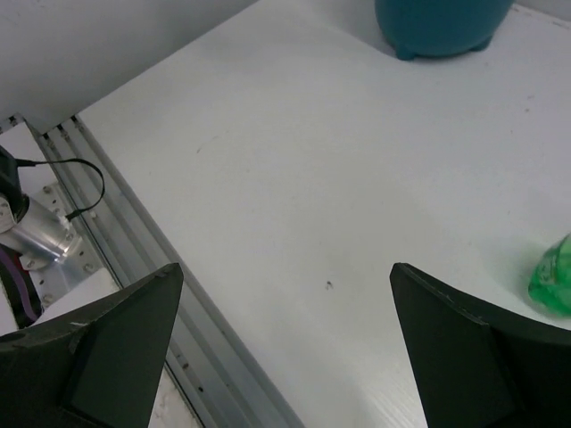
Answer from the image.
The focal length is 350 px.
Looking through the camera, the rail seen at (134, 222) is about 20 inches away.
The rail seen at (134, 222) lies to the gripper's left.
In the left-right direction, the green bottle seen at (555, 276) is displaced from the claw by 9 inches right.
The forward distance from the fingertips along the approach axis to the green bottle seen at (555, 276) is 3 inches.
